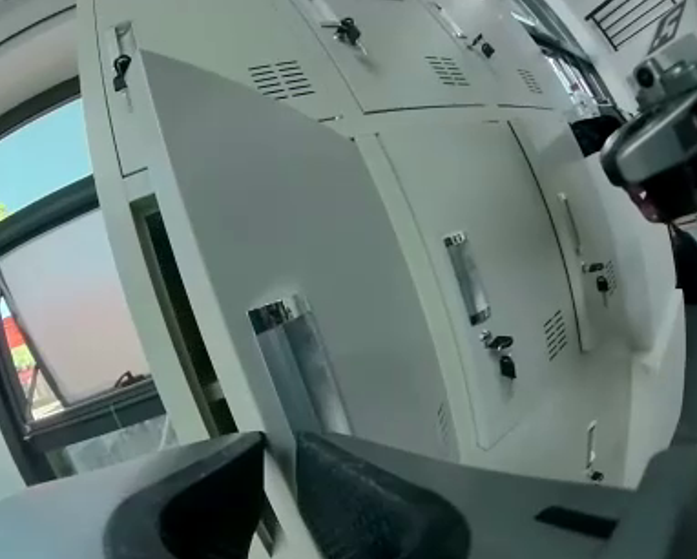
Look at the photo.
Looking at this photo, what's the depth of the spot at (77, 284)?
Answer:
81.1cm.
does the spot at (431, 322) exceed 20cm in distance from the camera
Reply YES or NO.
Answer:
YES.
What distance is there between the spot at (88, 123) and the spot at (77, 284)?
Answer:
105.3cm.
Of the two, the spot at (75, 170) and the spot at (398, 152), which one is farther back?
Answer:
The spot at (75, 170).
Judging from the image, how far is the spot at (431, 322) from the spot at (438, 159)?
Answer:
21.8cm.
